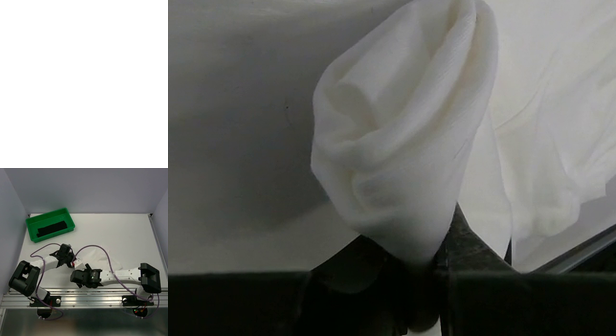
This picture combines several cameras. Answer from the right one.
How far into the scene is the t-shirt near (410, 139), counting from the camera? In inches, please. 3.9 inches.
